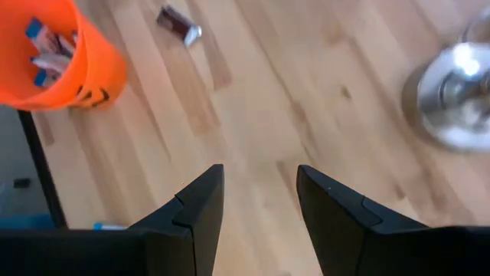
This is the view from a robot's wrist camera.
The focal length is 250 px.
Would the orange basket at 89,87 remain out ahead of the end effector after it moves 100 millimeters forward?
Yes.
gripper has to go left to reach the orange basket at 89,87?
Yes.
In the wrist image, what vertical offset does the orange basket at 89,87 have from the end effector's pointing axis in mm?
In the gripper's frame, the orange basket at 89,87 sits relative to its pointing line, up or down, at 6 millimeters up.
